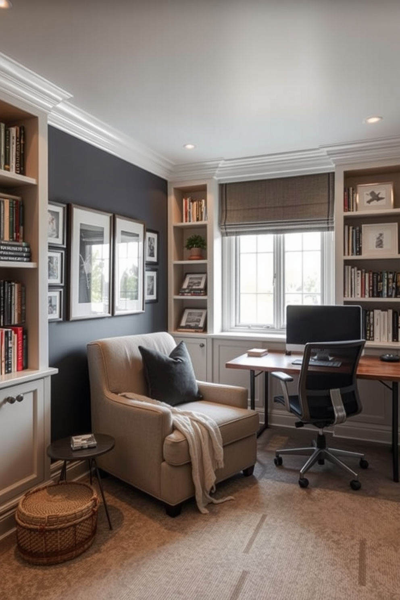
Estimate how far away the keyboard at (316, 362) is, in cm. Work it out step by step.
Opposite edges: (291, 361), (341, 364)
Actual size ≈ 33.2 cm
Size in the image = √((341 − 291)² + (364 − 361)²) = 50 px
Focal length ≈ 420 px
Distance = focal length × actual size / size in the image = 420 × 33.2 / 50 = 278.9 cm
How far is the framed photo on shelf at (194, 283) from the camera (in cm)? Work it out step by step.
Opposite edges: (181, 285), (206, 285)
Actual size ≈ 26.2 cm
Size in the image = 206 − 181 = 25 px
Distance = focal length × actual size / size in the image = 420 × 26.2 / 25 = 440.2 cm
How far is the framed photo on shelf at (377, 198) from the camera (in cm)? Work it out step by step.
Opposite edges: (356, 197), (393, 197)
Actual size ≈ 32.1 cm
Size in the image = 393 − 356 = 37 px
Distance = focal length × actual size / size in the image = 420 × 32.1 / 37 = 364.4 cm
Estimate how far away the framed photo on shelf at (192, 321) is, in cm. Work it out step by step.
Opposite edges: (180, 320), (206, 319)
Actual size ≈ 27.0 cm
Size in the image = √((206 − 180)² + (320 − 319)²) = 26 px
Distance = focal length × actual size / size in the image = 420 × 27.0 / 26 = 436.2 cm
